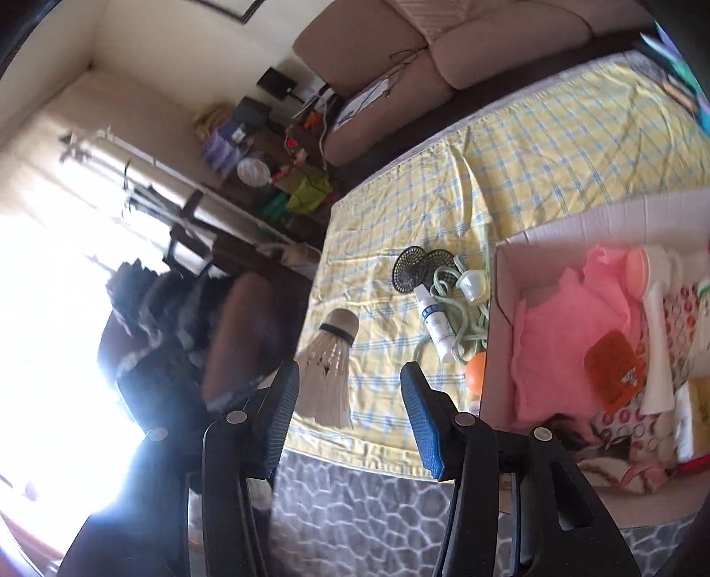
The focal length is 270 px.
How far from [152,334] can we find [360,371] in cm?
100.7

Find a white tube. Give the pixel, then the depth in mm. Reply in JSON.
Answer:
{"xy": [436, 325], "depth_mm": 269}

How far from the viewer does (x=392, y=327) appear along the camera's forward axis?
1.136 ft

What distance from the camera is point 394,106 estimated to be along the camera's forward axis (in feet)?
2.622

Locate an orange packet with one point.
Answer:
(613, 372)

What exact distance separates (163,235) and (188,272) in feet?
1.405

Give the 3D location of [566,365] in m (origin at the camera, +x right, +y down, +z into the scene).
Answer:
(0.160, 0.052, 0.149)

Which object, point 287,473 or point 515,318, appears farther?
point 287,473

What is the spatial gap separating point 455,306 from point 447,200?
176 mm

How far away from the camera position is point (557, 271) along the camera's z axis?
191 mm

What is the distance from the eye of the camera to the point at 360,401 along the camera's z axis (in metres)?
0.328

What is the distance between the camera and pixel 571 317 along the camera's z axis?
157 mm

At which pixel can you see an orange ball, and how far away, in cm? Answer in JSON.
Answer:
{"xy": [476, 370], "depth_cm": 20.0}

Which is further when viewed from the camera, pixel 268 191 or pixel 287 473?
pixel 268 191

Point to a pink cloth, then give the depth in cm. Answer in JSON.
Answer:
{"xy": [572, 338], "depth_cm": 15.1}

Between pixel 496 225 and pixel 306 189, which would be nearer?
pixel 496 225

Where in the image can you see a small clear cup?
(472,281)

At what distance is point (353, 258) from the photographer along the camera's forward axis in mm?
484

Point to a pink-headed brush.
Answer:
[652, 306]

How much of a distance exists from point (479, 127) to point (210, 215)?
165.5cm

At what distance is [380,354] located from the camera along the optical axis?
1.120 feet

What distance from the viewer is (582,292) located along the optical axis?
15.7 cm

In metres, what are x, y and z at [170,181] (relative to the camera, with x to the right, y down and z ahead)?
(-1.132, -0.720, 1.360)
